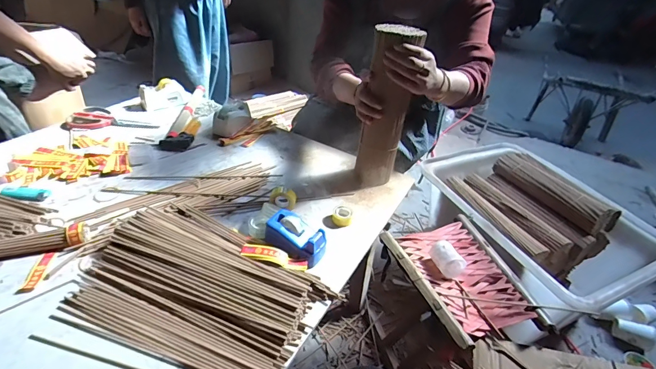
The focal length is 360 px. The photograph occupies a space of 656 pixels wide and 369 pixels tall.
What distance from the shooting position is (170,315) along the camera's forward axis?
19.15 inches

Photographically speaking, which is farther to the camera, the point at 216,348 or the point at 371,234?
the point at 371,234

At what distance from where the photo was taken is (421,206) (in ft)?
4.58

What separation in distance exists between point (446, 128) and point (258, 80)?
3.675ft

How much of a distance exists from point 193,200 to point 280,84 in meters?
1.67

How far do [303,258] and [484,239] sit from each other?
0.48 metres

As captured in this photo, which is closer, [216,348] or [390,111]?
[216,348]

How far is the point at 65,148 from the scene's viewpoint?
779 mm

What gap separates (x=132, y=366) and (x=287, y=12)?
204.6 centimetres

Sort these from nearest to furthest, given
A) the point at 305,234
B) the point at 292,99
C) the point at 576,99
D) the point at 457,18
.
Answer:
the point at 305,234, the point at 457,18, the point at 292,99, the point at 576,99

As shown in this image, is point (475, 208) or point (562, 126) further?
point (562, 126)

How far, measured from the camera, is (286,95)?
145.3 cm

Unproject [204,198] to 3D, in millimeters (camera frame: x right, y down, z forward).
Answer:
(-235, 27, 683)

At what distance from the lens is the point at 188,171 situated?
2.468 ft

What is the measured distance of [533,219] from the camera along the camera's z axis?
938mm

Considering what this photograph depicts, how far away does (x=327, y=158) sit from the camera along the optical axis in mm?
843

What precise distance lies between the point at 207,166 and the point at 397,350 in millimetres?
659

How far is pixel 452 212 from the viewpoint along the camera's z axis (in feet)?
3.27

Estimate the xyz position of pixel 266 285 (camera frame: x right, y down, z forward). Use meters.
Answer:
(-0.089, 0.146, 0.519)

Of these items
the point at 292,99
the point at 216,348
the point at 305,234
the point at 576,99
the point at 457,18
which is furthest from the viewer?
the point at 576,99

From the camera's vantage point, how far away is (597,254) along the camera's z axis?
99.6cm

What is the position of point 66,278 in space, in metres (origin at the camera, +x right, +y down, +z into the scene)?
(-0.377, 0.135, 0.518)

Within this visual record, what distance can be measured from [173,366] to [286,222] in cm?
25.0
